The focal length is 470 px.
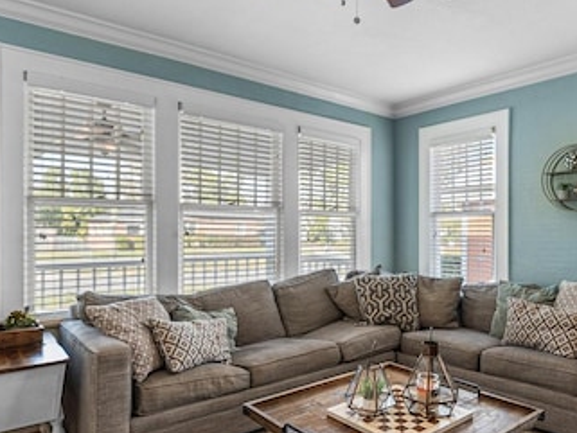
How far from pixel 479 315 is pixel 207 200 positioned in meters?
2.41

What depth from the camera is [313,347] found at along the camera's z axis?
3271 millimetres

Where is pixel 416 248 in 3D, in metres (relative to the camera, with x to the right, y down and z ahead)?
(1.39, 0.35, 4.88)

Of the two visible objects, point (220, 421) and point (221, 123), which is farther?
point (221, 123)

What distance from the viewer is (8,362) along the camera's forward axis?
8.34ft

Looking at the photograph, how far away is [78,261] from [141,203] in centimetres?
58

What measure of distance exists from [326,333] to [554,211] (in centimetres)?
215

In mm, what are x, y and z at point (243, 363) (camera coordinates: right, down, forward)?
(-252, 929, 2997)

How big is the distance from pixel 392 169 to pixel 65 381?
145 inches

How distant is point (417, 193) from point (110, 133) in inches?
115

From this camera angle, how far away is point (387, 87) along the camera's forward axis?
4.55 metres

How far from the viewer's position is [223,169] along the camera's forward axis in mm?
4105

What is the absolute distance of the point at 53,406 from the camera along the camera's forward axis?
2.58m

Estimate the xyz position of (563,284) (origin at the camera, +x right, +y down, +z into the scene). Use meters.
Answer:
(2.02, 0.50, 3.15)

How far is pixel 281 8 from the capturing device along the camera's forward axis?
3100mm

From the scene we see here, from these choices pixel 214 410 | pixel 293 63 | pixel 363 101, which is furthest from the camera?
pixel 363 101

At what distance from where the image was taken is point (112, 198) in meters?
3.61

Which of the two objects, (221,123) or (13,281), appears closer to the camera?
(13,281)

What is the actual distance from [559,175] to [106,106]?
350 centimetres

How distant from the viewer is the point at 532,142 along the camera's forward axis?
12.6 feet

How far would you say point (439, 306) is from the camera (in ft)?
12.4

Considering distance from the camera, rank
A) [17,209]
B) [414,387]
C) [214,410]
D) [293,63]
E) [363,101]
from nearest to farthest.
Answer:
[414,387] → [214,410] → [17,209] → [293,63] → [363,101]

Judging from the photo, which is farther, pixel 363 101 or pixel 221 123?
pixel 363 101
